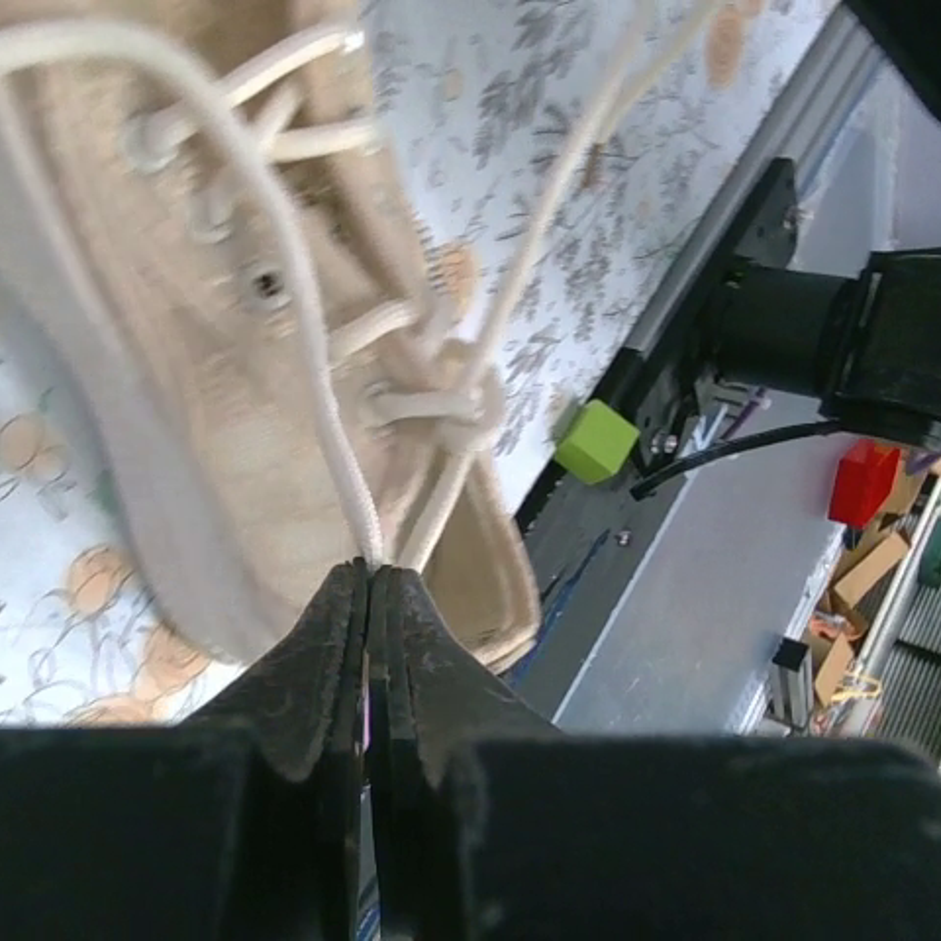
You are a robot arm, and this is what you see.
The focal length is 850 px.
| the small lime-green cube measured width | 3 cm |
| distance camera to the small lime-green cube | 38 cm |
